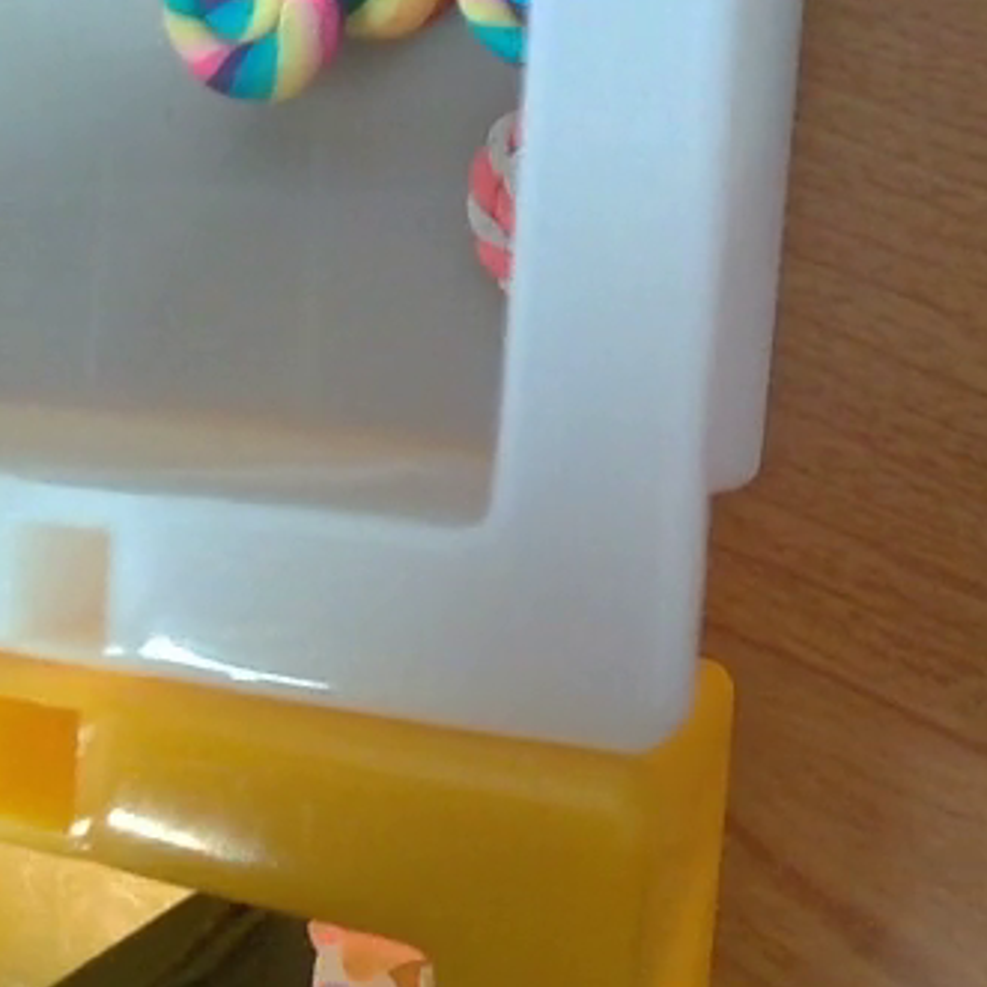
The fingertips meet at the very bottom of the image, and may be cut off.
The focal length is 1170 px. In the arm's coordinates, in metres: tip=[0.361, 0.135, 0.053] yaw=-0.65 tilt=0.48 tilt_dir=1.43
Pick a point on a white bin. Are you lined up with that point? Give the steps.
White bin: at (105, 365)
Spot straight below the gripper: (673, 939)
Error right in the picture ~ -0.089 m
Error up in the picture ~ 0.052 m
Picture right, in the arm's axes = (cos(yaw), sin(yaw)) = (cos(-0.65), sin(-0.65)) = (0.796, -0.605)
Picture up, in the arm's axes = (-sin(yaw), cos(yaw)) = (0.605, 0.796)
Move = error right * picture right + error up * picture up = -0.089 * (0.796, -0.605) + 0.052 * (0.605, 0.796) = (-0.039, 0.095) m
Goal = tip + move = (0.361, 0.135) + (-0.039, 0.095) = (0.322, 0.230) m
Length of the move = sqrt((-0.039)**2 + 0.095**2) = 0.103 m
Lined up (within 0.02 m)? 0.103 >= 0.02, so no
